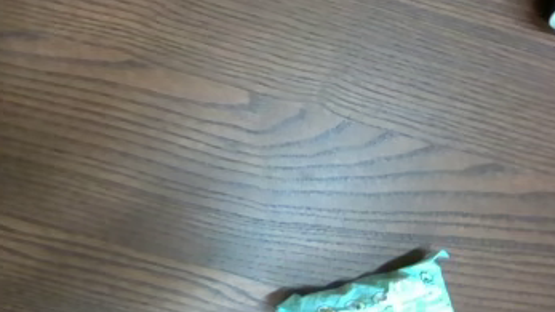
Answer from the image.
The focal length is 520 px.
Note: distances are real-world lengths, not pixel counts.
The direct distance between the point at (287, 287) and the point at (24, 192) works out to 188 mm.
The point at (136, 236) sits 338 mm from the camera.
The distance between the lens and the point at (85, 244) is 331 mm.
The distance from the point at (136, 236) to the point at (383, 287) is 165 mm.
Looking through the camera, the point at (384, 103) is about 375 mm away.
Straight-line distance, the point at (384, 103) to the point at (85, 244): 226 mm.
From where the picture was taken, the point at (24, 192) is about 326 mm away.
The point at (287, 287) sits 355 mm from the camera.
